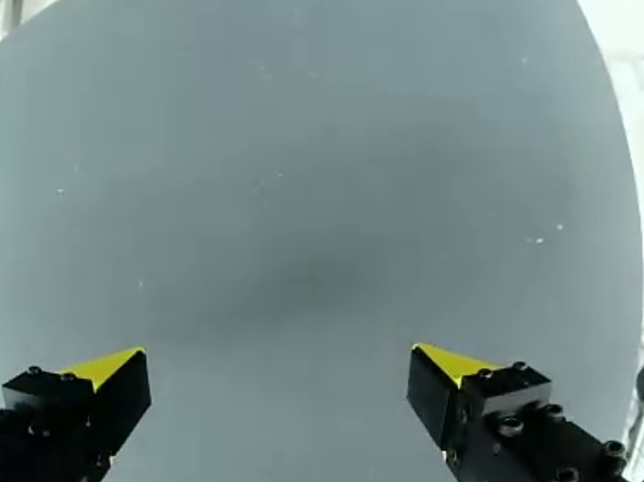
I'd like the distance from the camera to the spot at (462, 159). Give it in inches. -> 8.9
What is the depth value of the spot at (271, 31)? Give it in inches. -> 8.9
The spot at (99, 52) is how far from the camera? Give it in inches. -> 9.1
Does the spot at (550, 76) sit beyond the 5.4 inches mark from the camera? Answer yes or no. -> yes
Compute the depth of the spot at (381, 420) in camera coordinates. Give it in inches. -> 9.5
